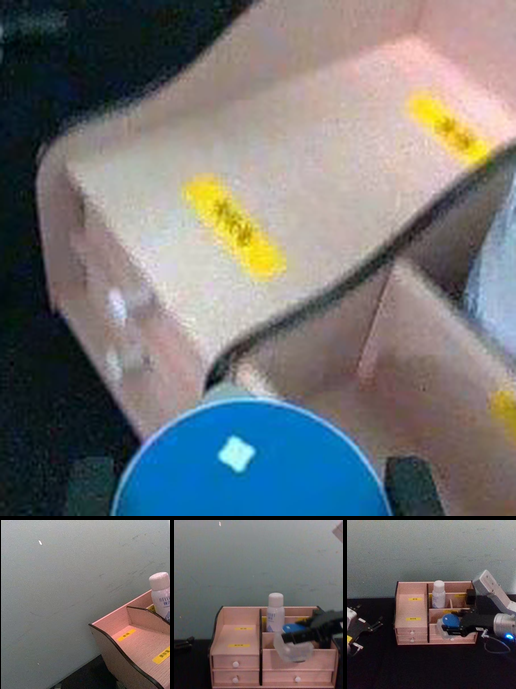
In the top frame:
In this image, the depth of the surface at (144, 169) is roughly 324 mm.
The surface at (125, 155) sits 327 mm from the camera.
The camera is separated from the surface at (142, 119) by 330 mm.
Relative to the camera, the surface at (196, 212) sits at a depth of 312 mm.
